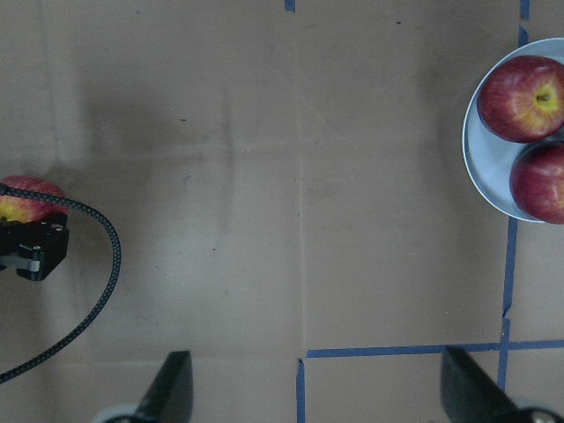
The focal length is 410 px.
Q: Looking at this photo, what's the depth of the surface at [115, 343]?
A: about 46.2 cm
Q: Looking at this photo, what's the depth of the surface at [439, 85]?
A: about 41.9 cm
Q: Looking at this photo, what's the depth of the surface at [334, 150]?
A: about 42.9 cm
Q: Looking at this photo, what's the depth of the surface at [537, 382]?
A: about 47.8 cm
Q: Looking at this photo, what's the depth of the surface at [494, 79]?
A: about 37.1 cm
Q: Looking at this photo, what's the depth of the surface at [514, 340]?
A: about 46.8 cm
